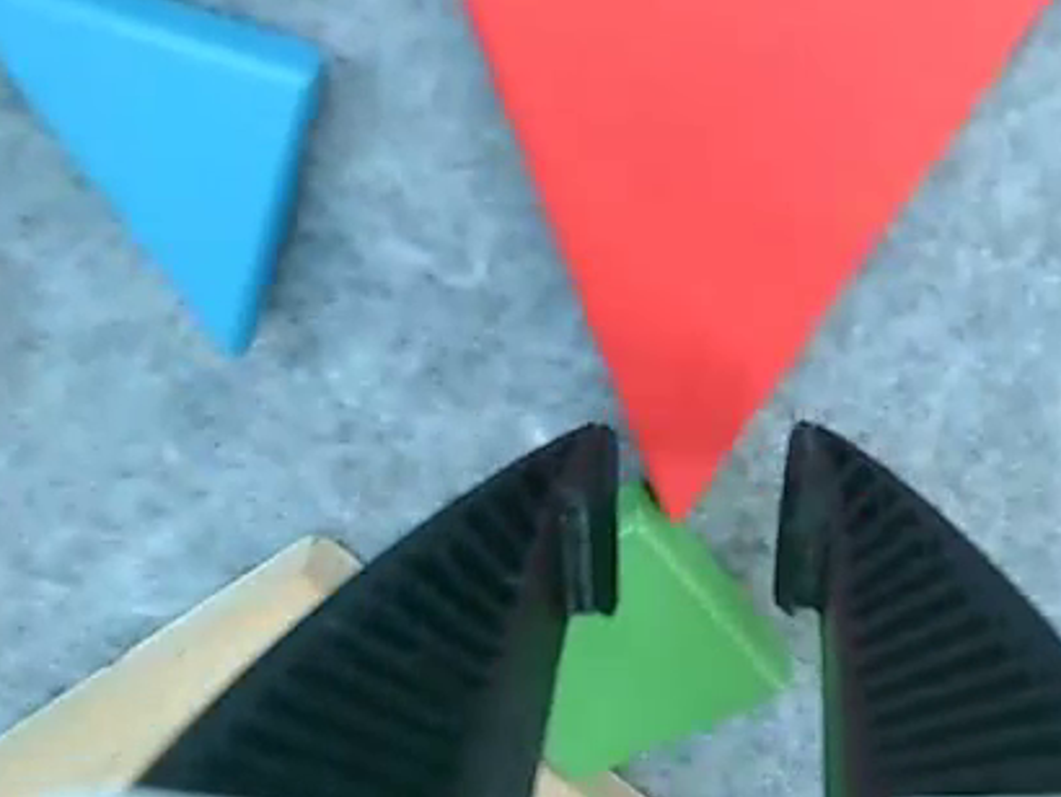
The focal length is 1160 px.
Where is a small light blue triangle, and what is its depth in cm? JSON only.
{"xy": [153, 117], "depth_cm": 10.8}
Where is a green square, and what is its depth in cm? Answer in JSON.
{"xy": [658, 635], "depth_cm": 14.4}
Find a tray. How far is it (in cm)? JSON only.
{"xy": [153, 694], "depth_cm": 14.4}
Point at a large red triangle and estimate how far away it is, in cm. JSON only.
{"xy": [785, 63], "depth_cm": 11.0}
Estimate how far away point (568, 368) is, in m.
0.135
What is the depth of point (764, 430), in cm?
14.0
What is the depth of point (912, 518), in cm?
10.8
